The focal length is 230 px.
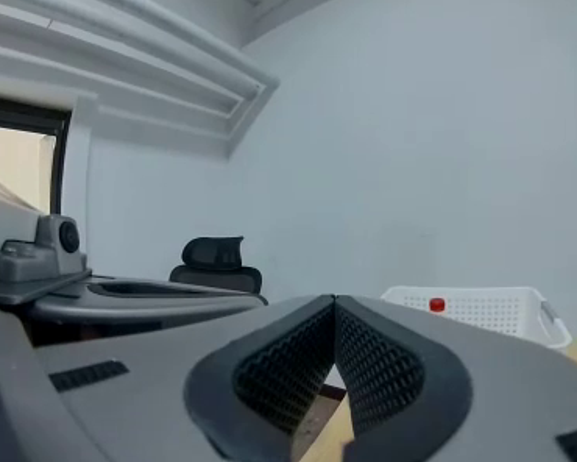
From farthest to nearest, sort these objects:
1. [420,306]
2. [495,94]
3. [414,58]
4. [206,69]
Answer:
[206,69] → [414,58] → [495,94] → [420,306]

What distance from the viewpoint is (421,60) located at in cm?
79.6

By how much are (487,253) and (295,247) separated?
0.981 meters

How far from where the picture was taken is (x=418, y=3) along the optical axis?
0.724 metres

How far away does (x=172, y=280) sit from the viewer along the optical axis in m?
1.207

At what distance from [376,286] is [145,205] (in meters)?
1.323

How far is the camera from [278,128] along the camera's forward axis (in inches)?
53.64

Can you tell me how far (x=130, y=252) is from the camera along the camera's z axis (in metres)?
1.266

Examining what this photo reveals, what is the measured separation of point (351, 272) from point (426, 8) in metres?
1.438

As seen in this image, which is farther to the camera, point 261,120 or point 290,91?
point 261,120

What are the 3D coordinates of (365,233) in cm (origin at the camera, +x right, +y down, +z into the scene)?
(37.1, 2.0, 111.6)

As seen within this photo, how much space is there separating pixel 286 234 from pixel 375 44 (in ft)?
3.878

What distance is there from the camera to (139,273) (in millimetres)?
1305

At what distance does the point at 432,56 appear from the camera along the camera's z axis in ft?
2.498

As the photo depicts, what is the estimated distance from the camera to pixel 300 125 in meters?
1.264

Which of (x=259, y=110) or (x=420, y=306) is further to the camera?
(x=259, y=110)

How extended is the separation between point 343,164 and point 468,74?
0.750 metres

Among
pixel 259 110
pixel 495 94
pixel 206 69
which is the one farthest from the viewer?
pixel 259 110

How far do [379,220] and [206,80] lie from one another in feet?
4.483

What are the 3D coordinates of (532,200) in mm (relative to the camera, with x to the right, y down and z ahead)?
(960, -68, 636)

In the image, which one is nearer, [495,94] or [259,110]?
[495,94]

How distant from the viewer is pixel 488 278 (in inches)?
31.25

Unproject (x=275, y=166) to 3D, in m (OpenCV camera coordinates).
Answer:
(-0.088, -0.387, 1.409)
